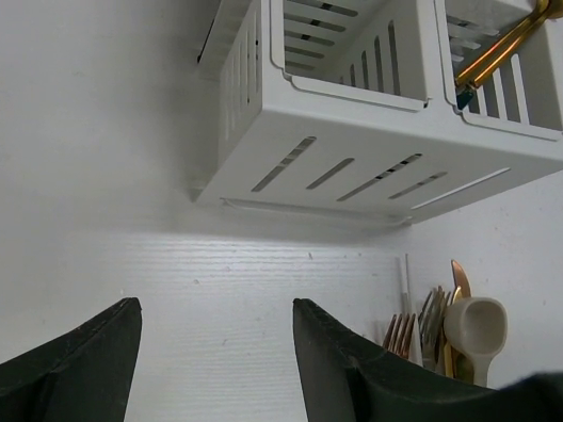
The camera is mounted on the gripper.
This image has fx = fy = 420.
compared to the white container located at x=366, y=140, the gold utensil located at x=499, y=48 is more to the right in this shot.
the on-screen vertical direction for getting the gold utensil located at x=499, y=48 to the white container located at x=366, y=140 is down
